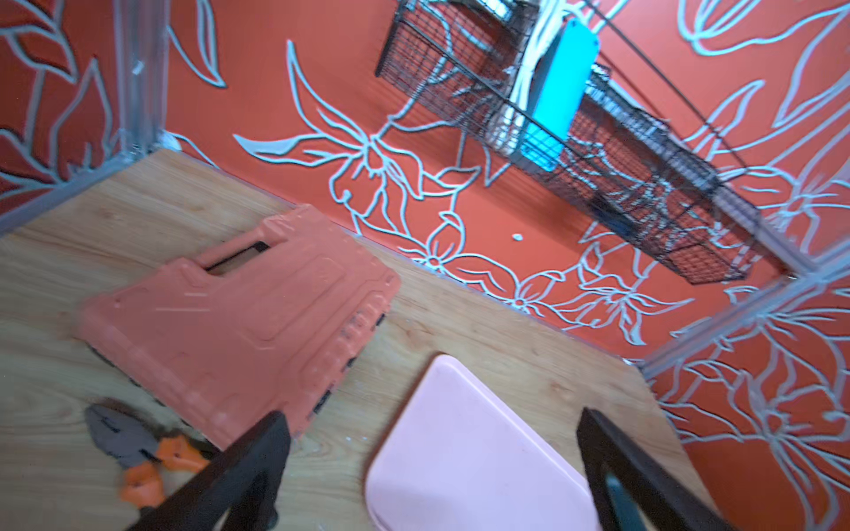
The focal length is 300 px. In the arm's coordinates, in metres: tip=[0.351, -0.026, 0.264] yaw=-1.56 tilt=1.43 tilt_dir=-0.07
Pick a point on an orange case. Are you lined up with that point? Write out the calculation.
Orange case: pixel (243, 344)
Spot straight below the gripper: below the image
Gap right in the image: about -0.088 m
Gap up in the image: about 0.128 m
Image right, in the arm's axes = (cos(yaw), sin(yaw)) = (cos(-1.56), sin(-1.56)) = (0.011, -1.000)
Image up, in the arm's axes = (-sin(yaw), cos(yaw)) = (1.000, 0.011)
Move = gap right * image right + gap up * image up = -0.088 * (0.011, -1.000) + 0.128 * (1.000, 0.011) = (0.127, 0.089) m
New position = tip + move = (0.351, -0.026) + (0.127, 0.089) = (0.478, 0.063) m
Distance to move = sqrt(0.127^2 + 0.089^2) = 0.155 m
Lined up (within 0.02 m)? 0.155 >= 0.02, so no
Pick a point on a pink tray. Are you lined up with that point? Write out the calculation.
Pink tray: pixel (465, 469)
Spot straight below the gripper: below the image
Gap right in the image: about 0.189 m
Gap up in the image: about 0.102 m
Image right, in the arm's axes = (cos(yaw), sin(yaw)) = (cos(-1.56), sin(-1.56)) = (0.011, -1.000)
Image up, in the arm's axes = (-sin(yaw), cos(yaw)) = (1.000, 0.011)
Move = gap right * image right + gap up * image up = 0.189 * (0.011, -1.000) + 0.102 * (1.000, 0.011) = (0.104, -0.188) m
New position = tip + move = (0.351, -0.026) + (0.104, -0.188) = (0.455, -0.214) m
Distance to move = sqrt(0.104^2 + (-0.188)^2) = 0.215 m
Lined up (within 0.02 m)? 0.215 >= 0.02, so no
